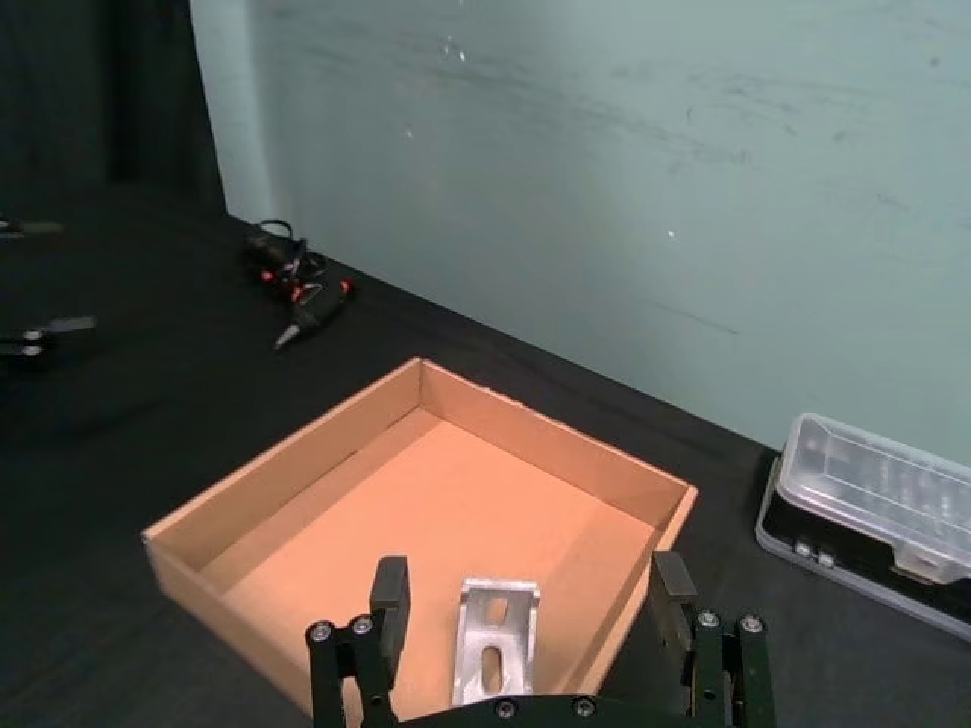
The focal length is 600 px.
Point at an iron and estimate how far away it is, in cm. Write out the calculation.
Position in the image: (496, 639)
Edges: (457, 640), (532, 646)
Apparent size = √((532 − 457)² + (646 − 640)²) = 75 px
Real size ≈ 3.4 cm
Depth = focal length × real size ÷ apparent size = 600 × 3.4 ÷ 75 = 27.2 cm
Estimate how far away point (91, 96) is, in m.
0.733
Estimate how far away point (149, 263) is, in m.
0.571
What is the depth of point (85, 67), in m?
0.723
